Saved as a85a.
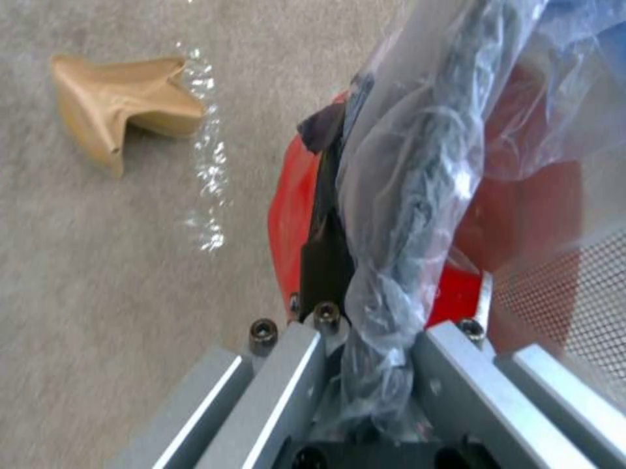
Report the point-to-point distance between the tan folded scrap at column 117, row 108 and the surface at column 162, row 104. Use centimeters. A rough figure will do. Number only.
4
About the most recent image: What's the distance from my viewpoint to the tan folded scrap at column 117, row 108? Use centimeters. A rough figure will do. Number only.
33
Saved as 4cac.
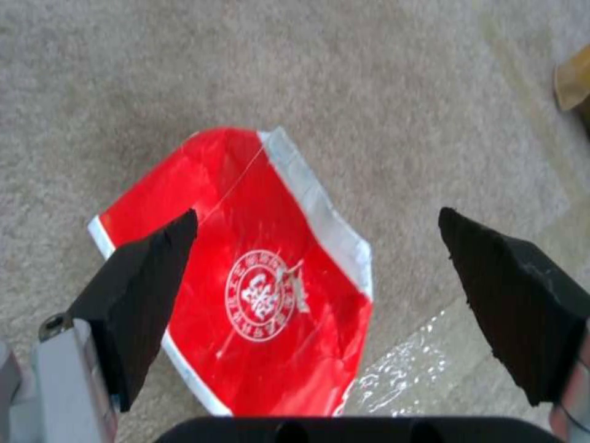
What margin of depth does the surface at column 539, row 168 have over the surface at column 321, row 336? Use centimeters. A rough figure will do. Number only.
18
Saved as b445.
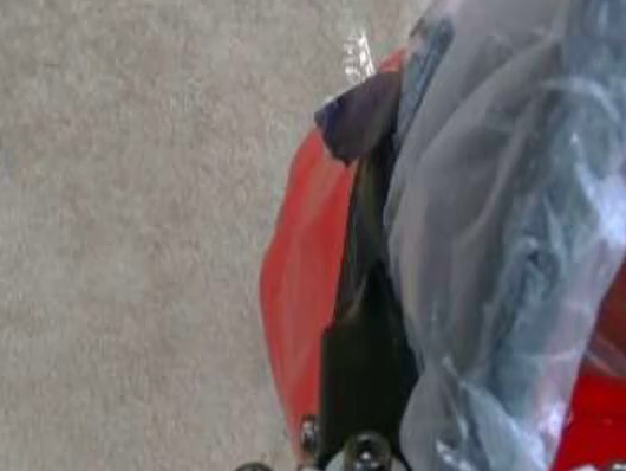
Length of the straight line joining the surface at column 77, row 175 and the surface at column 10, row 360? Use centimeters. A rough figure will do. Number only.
11
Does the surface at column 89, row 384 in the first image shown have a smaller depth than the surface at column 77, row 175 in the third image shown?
yes
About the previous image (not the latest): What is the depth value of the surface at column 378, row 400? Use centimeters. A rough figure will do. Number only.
22
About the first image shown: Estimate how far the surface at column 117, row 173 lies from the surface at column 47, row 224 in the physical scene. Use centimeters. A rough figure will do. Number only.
8
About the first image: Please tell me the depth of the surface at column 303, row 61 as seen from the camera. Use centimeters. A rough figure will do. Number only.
53
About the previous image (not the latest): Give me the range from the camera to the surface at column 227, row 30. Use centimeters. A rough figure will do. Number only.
25
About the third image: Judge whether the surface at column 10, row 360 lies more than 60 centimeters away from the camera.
no
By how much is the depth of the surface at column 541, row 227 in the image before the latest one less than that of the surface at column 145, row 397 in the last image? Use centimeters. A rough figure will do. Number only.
8
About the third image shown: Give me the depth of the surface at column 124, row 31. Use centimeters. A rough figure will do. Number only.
48
